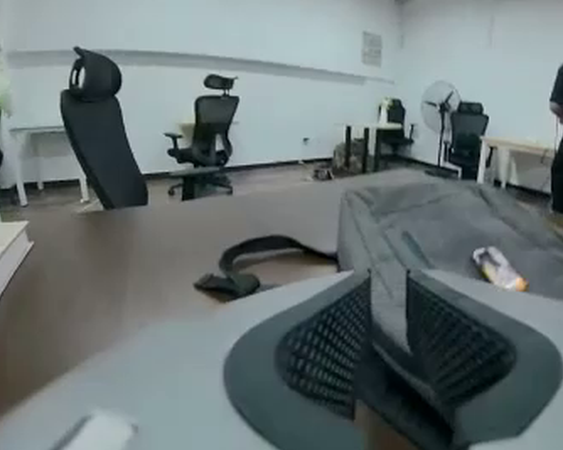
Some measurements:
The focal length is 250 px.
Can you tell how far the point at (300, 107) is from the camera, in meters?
around 3.322 m
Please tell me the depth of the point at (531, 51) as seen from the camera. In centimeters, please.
around 156.9 cm
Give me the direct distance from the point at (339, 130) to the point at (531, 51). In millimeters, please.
around 3044 mm
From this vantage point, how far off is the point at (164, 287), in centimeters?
around 33.5 cm
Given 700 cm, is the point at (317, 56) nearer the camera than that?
yes
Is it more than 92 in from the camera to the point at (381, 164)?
yes
